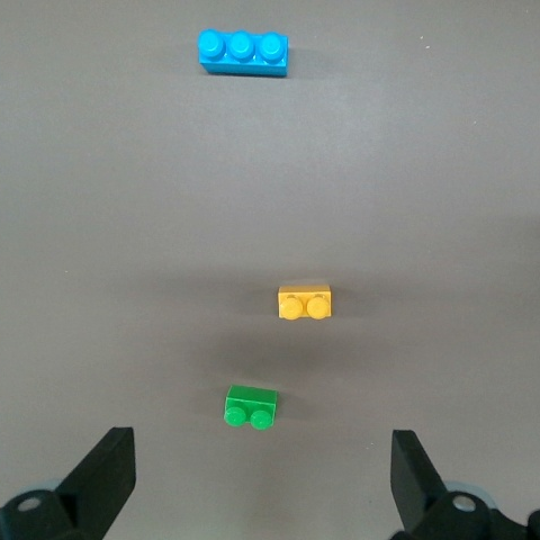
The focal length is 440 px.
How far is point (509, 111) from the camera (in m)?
0.504
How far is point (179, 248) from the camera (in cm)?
53.9
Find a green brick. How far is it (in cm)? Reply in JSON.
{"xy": [248, 404], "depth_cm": 53.4}
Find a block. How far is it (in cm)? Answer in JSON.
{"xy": [240, 53], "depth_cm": 45.8}
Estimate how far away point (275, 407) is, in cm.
54.2
